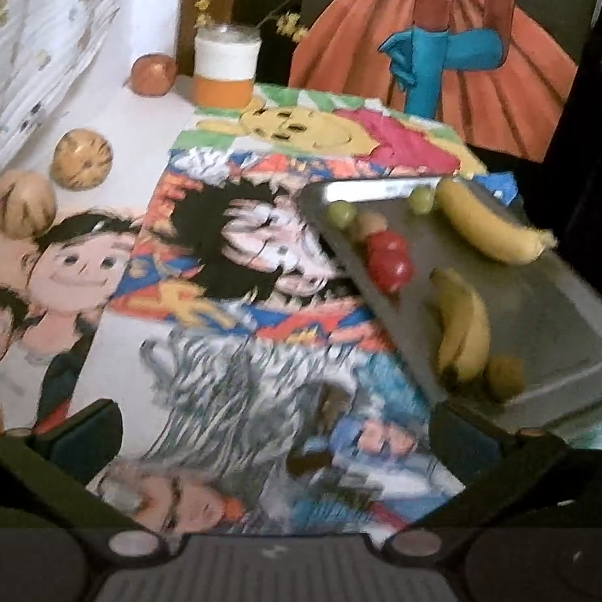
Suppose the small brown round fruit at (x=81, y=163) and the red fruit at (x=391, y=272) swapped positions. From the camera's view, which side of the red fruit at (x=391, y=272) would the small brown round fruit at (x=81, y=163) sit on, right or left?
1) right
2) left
1

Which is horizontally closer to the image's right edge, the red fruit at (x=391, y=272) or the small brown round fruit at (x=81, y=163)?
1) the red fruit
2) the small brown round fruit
1

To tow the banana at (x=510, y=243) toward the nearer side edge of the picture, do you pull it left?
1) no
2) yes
1

